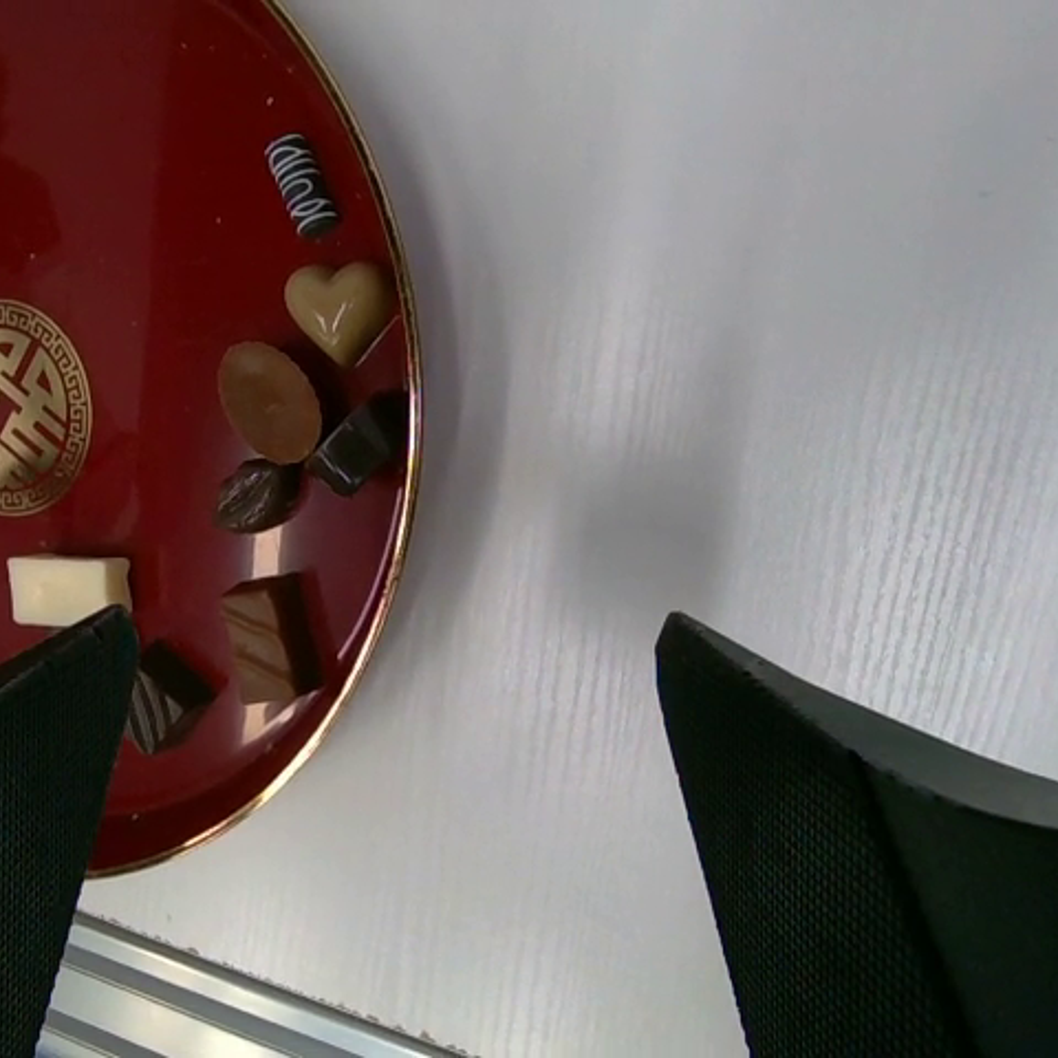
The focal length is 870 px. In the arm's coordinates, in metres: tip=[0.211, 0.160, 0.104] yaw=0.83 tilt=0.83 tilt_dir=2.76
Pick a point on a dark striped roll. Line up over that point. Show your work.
Dark striped roll: at (296, 170)
Where the gripper would land: (517, 559)
Error right in the picture ≈ -0.058 m
Error up in the picture ≈ 0.102 m
Picture right, in the arm's axes = (cos(yaw), sin(yaw)) = (cos(0.83), sin(0.83)) = (0.675, 0.738)
Picture up, in the arm's axes = (-sin(yaw), cos(yaw)) = (-0.738, 0.675)
Move = error right · picture right + error up · picture up = -0.058 · (0.675, 0.738) + 0.102 · (-0.738, 0.675) = (-0.114, 0.026) m
Goal = tip + move = (0.211, 0.160) + (-0.114, 0.026) = (0.097, 0.186) m
Distance to move = √((-0.114)² + 0.026²) = 0.117 m
Lined up already (within 0.02 m)? 0.117 ≥ 0.02, so no
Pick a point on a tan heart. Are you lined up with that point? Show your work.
Tan heart: at (340, 309)
Where the gripper would land: (517, 559)
Error right in the picture ≈ -0.045 m
Error up in the picture ≈ 0.066 m
Picture right, in the arm's axes = (cos(yaw), sin(yaw)) = (cos(0.83), sin(0.83)) = (0.675, 0.738)
Picture up, in the arm's axes = (-sin(yaw), cos(yaw)) = (-0.738, 0.675)
Move = error right · picture right + error up · picture up = -0.045 · (0.675, 0.738) + 0.066 · (-0.738, 0.675) = (-0.079, 0.011) m
Goal = tip + move = (0.211, 0.160) + (-0.079, 0.011) = (0.132, 0.171) m
Distance to move = √((-0.079)² + 0.011²) = 0.080 m
Lined up (within 0.02 m)? 0.080 ≥ 0.02, so no
